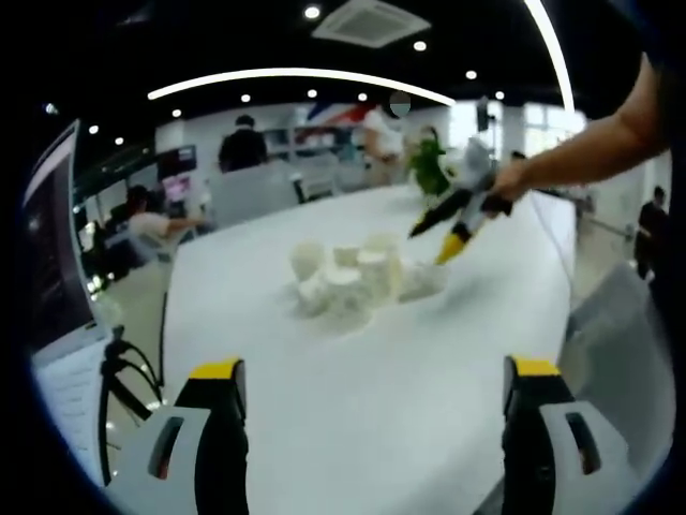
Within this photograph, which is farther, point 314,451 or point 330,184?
point 330,184

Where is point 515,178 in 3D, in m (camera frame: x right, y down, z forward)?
(0.237, -0.133, 0.286)

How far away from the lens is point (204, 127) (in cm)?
326.9

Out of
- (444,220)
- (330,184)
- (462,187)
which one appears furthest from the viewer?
(330,184)

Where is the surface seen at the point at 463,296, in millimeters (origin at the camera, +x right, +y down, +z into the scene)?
(187, 63, 401)

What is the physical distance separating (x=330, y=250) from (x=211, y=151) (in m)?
4.895

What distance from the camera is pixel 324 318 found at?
14.86 inches

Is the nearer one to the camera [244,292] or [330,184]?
[244,292]

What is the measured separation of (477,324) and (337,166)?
307.3 centimetres

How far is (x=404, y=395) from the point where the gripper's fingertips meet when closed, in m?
0.167

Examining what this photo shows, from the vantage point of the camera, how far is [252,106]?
3747 millimetres

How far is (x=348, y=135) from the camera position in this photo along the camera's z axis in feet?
17.830

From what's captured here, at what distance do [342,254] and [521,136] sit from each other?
5724mm

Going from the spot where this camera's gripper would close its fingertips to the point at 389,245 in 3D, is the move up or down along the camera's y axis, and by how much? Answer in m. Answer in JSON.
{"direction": "up", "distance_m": 0.084}

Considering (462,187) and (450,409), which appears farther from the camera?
(462,187)

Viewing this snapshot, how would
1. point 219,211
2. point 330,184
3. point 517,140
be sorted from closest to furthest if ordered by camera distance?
point 219,211 → point 330,184 → point 517,140

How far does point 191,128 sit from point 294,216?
4.680 metres

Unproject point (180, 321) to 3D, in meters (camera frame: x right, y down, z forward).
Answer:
(-0.395, 0.125, 0.360)

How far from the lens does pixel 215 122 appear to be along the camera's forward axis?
3.399m

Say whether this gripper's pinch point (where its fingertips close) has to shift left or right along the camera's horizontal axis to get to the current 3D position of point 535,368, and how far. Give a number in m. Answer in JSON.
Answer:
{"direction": "right", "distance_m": 0.083}

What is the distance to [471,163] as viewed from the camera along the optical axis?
287 millimetres

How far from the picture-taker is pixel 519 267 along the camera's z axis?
0.476 meters

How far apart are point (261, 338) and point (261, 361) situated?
5.1cm

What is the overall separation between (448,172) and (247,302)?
17.70 inches

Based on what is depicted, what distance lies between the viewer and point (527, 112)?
3.321 meters

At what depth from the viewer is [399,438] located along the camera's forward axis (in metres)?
0.190

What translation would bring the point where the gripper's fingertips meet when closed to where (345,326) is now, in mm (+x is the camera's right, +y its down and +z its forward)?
(-28, 51, 231)
